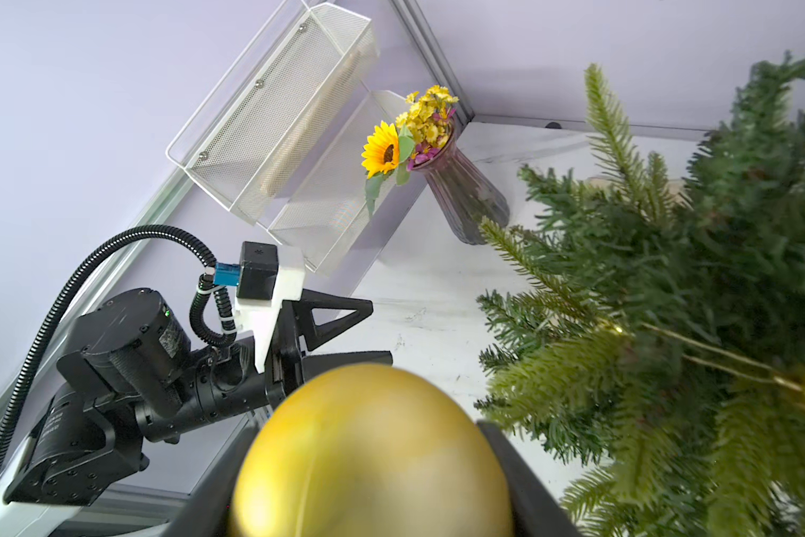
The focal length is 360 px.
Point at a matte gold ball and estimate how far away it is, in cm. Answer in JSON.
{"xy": [373, 481], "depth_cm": 6.4}
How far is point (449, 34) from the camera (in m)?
0.698
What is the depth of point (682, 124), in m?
0.543
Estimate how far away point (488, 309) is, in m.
0.269
